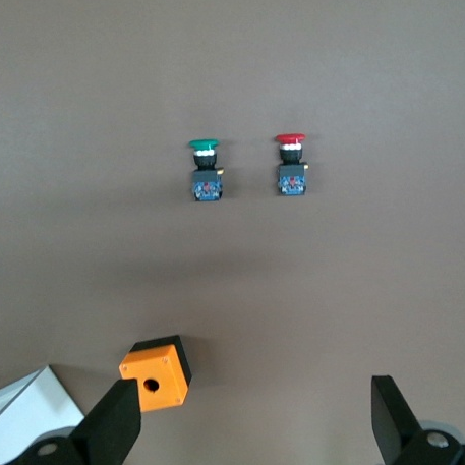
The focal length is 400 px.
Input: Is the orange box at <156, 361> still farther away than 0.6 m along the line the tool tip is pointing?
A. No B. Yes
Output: A.
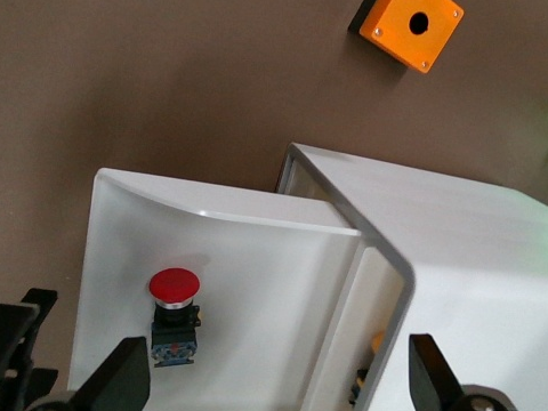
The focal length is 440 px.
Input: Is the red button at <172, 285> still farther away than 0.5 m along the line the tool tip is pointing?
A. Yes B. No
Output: B.
